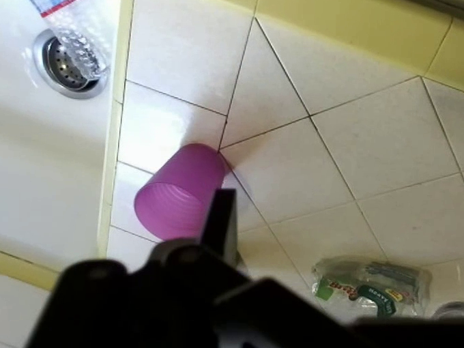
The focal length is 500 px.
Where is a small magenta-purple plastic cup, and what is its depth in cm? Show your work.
Position in the image: (175, 197)
Endpoints: (158, 237), (198, 144)
Size in the image = sqrt((198 - 158)^2 + (237 - 144)^2) = 101 px
Real size: about 10.0 cm
Depth = focal length * real size / size in the image = 500 * 10.0 / 101 = 49.5 cm
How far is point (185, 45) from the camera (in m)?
0.461
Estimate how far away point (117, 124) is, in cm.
53.3
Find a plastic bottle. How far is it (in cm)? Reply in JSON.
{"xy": [68, 5], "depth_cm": 58.2}
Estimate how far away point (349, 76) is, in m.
0.442
